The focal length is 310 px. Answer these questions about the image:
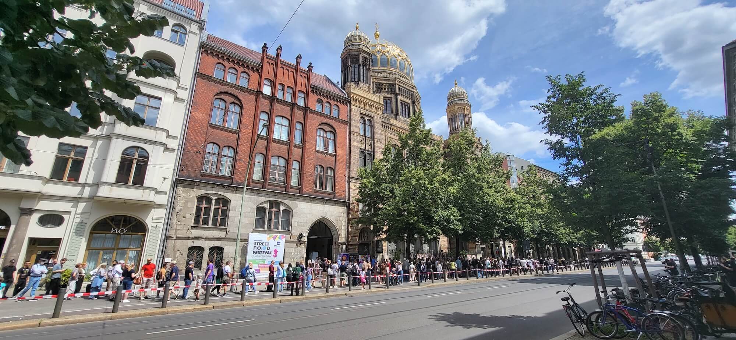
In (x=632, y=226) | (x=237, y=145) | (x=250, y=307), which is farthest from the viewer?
(x=237, y=145)

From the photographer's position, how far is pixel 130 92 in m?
3.81

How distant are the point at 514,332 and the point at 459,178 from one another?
21.3 metres

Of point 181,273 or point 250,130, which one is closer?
point 181,273

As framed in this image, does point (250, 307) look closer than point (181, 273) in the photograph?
Yes

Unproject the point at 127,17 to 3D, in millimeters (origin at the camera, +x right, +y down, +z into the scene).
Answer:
(-2792, -1766, 3631)

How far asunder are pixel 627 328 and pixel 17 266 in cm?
2489

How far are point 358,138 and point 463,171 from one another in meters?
10.9

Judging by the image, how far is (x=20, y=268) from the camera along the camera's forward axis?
14.8 m

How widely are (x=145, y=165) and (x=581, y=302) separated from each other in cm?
2382

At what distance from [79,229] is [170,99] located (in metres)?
9.31

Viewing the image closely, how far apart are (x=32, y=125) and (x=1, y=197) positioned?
67.1 ft

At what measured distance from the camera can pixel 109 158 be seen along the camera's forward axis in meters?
18.1

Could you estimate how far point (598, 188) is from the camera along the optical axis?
12328 mm

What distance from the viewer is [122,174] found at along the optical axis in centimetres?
1864

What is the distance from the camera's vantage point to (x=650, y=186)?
51.8 feet

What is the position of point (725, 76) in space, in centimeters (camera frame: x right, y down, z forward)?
(3017, -788, 2642)

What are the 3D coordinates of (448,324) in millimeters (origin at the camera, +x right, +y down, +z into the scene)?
(2159, 4165, 8438)

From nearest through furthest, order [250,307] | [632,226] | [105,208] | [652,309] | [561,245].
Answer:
[652,309] → [250,307] → [632,226] → [105,208] → [561,245]

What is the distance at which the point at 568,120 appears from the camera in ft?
45.8

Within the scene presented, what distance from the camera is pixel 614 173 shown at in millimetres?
12281

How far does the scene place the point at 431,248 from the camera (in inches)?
1411
